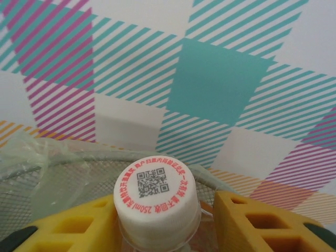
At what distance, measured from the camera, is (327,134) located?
0.806 feet

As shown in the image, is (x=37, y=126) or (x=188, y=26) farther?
(x=37, y=126)

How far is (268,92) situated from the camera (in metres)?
0.218

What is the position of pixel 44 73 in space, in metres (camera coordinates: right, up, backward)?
(-0.139, 0.062, -0.235)

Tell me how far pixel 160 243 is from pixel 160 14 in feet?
0.580

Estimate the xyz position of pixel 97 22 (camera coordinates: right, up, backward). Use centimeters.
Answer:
(-6.3, 9.7, -19.1)

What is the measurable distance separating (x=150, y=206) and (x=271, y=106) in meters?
0.209

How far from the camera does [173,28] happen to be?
0.613 ft

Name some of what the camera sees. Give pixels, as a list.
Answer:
- white-capped clear bottle (155,197)

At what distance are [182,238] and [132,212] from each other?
0.021 meters

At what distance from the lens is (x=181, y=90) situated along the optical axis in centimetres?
22.9

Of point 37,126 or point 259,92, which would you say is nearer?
point 259,92

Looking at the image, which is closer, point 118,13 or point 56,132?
point 118,13

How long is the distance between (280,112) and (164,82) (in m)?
0.136

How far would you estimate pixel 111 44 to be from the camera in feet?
0.669

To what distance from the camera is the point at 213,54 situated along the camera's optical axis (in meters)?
0.198

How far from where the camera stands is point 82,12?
0.187m

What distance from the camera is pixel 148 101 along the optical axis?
24.5cm
